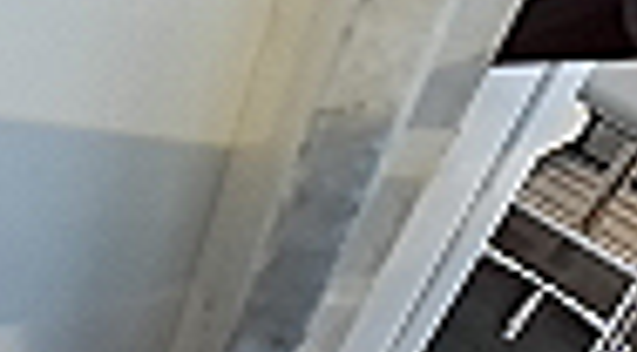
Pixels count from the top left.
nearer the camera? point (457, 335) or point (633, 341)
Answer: point (457, 335)
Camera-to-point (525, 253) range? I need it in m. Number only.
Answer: 2.27
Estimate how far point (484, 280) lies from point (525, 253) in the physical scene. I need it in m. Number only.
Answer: 0.30
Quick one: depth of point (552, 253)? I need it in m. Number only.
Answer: 2.34
